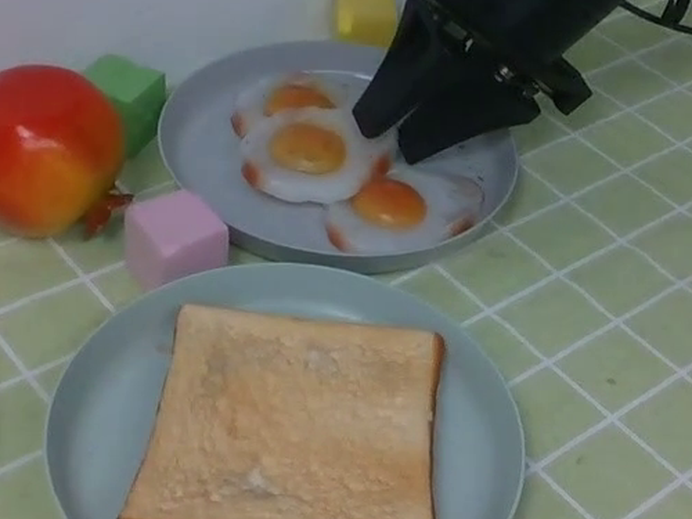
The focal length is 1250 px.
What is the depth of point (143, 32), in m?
0.674
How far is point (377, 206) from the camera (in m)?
0.624
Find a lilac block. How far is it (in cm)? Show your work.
Position in the image: (173, 226)
Edges: (126, 250), (220, 220)
Size in pixels = √((220 − 126)² + (250 − 220)²) = 99 px
Physical size ≈ 4.5 cm
Distance = focal length × physical size ÷ size in pixels = 1250 × 4.5 ÷ 99 = 56.8 cm
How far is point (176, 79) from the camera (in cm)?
70.6
